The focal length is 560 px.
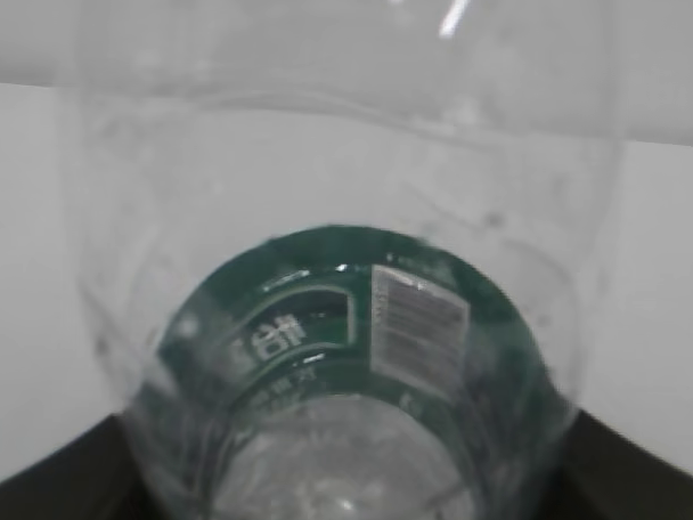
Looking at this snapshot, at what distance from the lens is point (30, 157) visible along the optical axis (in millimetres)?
286

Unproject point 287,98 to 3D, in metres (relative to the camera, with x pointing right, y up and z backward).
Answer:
(-0.038, 0.104, -0.358)

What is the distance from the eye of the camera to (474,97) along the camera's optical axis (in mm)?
355

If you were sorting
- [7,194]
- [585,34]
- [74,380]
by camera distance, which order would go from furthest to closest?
[585,34] > [7,194] > [74,380]

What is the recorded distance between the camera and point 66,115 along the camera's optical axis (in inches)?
12.97

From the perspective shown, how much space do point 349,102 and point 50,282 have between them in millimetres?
216

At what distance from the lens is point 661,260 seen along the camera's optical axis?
0.795 feet

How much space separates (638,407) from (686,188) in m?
0.17

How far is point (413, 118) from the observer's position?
1.181 feet

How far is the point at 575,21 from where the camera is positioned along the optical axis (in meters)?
0.32

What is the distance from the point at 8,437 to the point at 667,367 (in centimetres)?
20.8

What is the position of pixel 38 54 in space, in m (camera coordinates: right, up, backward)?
(-0.203, 0.136, -0.366)

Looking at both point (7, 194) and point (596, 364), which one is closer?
point (596, 364)

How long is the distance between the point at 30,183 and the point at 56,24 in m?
0.15

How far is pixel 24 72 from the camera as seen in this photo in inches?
14.74

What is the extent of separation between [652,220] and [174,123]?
0.871ft

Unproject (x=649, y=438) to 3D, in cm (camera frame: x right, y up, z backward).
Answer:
(9.1, -5.3, -17.1)

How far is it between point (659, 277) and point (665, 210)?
5.9cm

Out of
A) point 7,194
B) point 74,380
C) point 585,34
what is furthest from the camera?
point 585,34

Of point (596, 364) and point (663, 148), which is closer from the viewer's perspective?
point (596, 364)

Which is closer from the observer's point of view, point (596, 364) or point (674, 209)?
point (596, 364)

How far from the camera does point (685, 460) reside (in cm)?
16.6

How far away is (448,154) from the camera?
344mm
